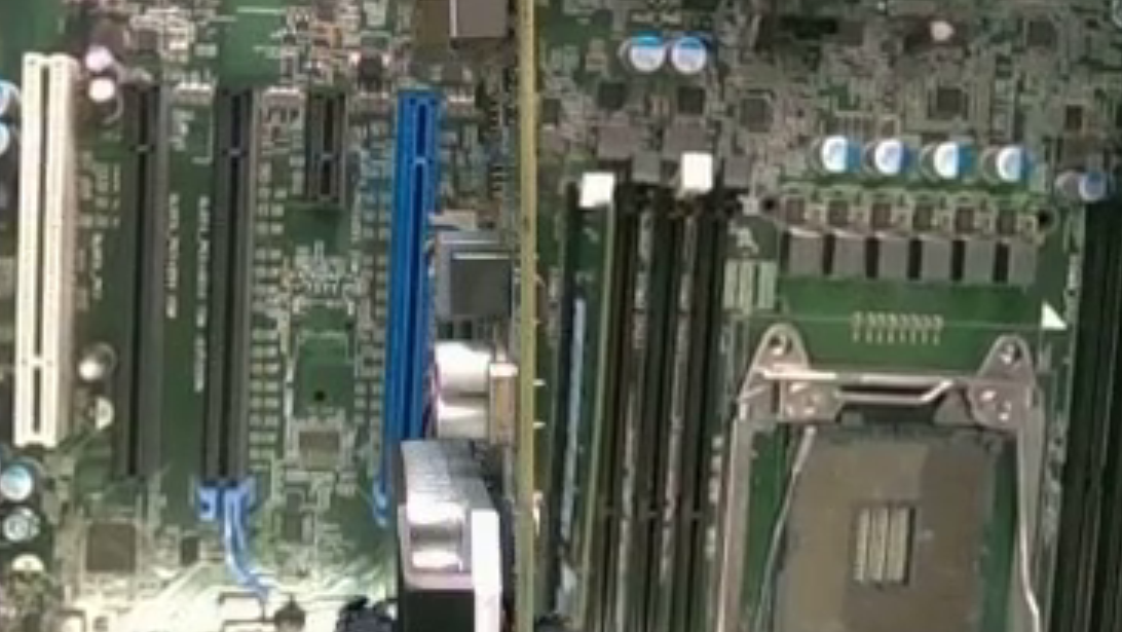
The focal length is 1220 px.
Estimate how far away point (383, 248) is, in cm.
28.0
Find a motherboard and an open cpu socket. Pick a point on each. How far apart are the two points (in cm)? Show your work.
Motherboard: at (306, 359), depth ≈ 28.1 cm
Open cpu socket: at (886, 528), depth ≈ 28.8 cm
Offset across the image ≈ 14.4 cm
Depth offset = 28.8 − 28.1 = 0.7 cm
Straight-line distance = √(offset across the image² + depth offset²) = √(14.4² + 0.7²) = 14.4 cm
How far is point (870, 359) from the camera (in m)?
0.29
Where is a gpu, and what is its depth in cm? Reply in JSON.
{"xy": [454, 602], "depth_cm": 13.2}
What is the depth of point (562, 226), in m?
0.28
